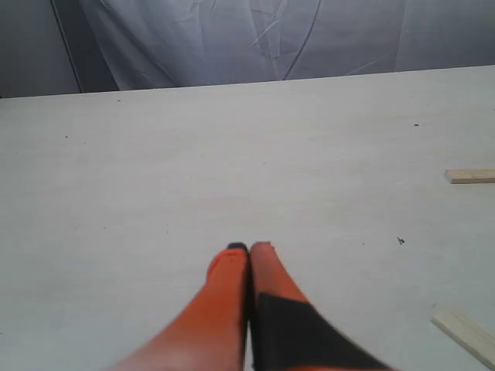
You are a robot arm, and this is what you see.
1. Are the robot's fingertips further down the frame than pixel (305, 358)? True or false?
False.
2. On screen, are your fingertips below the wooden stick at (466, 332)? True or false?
False.
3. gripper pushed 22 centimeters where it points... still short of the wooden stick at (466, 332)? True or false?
False.
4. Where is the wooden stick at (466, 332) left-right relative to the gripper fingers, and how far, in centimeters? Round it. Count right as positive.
16
